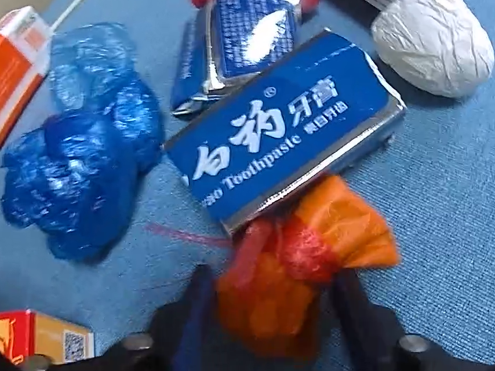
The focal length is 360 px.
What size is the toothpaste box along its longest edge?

8.2 centimeters

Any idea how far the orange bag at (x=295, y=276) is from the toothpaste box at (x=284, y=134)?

4.9 centimeters

